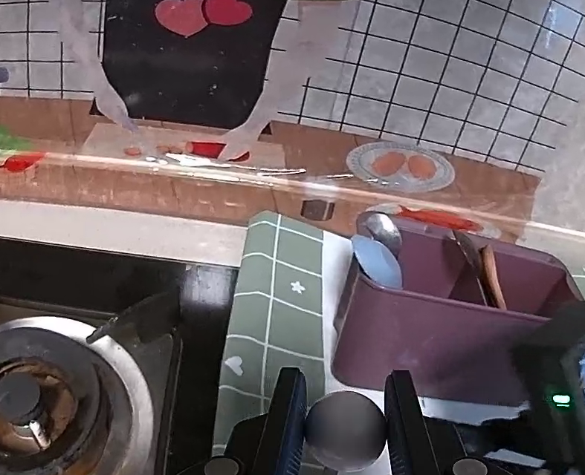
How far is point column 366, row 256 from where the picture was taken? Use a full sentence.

Point column 366, row 256 has a depth from the camera of 28.1 cm.

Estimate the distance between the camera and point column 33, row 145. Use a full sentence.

The picture puts point column 33, row 145 at a depth of 43.4 cm.

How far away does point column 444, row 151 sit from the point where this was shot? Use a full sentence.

From where the picture was taken, point column 444, row 151 is about 44.9 cm away.

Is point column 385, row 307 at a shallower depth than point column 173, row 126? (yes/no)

Yes

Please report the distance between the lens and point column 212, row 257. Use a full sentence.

The depth at point column 212, row 257 is 43.6 cm.

